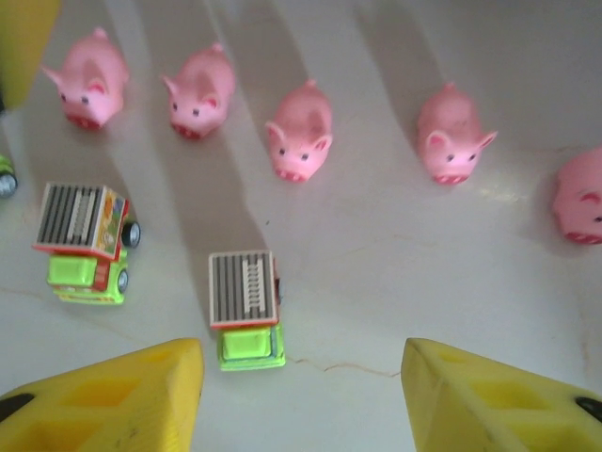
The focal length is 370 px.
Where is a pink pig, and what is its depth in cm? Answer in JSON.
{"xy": [92, 77], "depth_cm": 18.5}
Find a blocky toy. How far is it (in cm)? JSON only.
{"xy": [88, 228], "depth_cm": 15.2}
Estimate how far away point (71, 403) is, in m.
0.064
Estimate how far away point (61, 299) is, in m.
0.179
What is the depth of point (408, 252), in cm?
18.8
